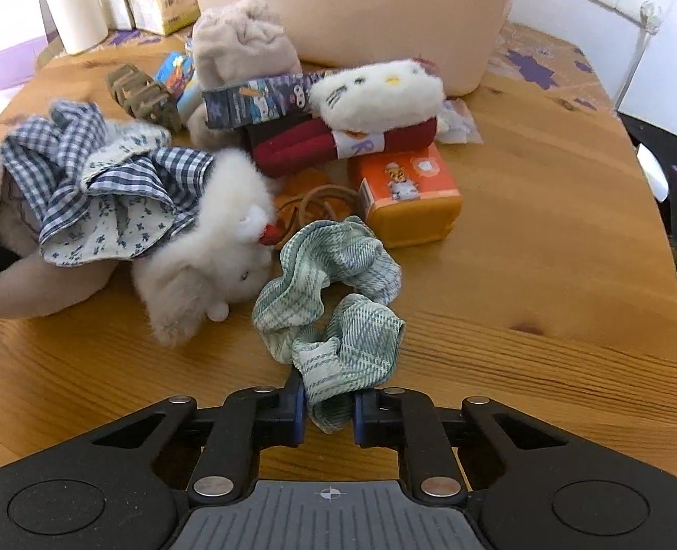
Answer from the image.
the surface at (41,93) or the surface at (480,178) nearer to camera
the surface at (480,178)
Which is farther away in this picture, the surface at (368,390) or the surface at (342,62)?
the surface at (342,62)
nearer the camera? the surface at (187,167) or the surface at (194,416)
the surface at (194,416)
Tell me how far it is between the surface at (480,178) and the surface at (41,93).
16 inches
